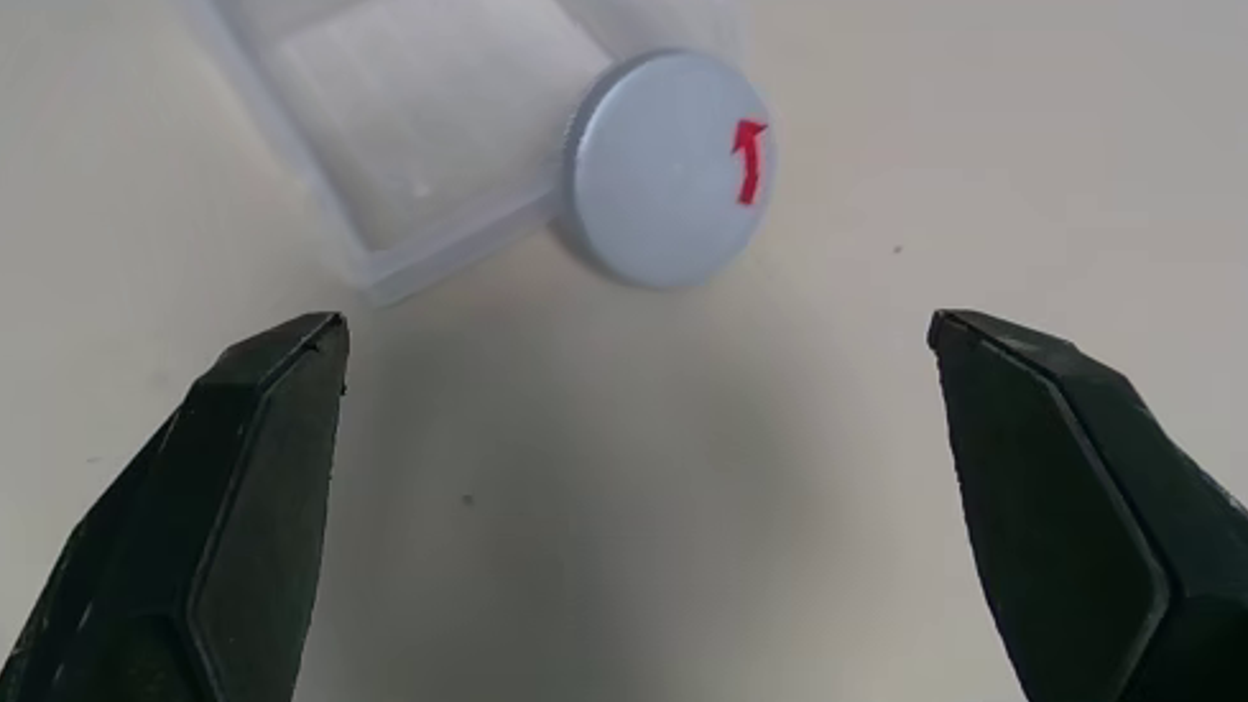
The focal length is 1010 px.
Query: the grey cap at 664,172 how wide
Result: 4.5 cm
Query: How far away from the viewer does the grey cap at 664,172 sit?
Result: 21.1 cm
